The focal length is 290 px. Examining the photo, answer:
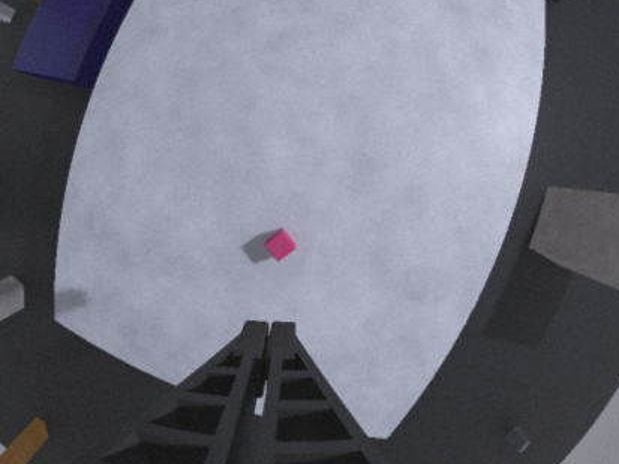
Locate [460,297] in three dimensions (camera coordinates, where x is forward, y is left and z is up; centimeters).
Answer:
(33.9, -19.6, -8.5)

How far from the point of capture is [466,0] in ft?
0.87

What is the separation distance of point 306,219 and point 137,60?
27.8 centimetres

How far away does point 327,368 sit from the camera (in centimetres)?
34.7

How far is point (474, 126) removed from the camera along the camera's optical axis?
299 mm

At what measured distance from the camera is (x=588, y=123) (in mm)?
1168

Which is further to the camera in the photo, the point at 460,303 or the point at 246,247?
the point at 460,303

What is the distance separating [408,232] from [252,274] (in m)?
0.18

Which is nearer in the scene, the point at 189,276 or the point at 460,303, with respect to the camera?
the point at 189,276

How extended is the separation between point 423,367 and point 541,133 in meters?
1.53

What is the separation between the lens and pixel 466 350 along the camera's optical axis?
4.492 feet

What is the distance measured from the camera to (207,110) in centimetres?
28.0

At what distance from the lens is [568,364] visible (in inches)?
59.62

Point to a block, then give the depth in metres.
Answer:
(281, 244), 0.289 metres

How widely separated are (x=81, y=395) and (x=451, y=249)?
225.6 centimetres

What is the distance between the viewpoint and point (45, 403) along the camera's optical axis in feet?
4.45

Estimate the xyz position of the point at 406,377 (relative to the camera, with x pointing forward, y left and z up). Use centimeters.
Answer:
(35.8, -13.7, -20.3)
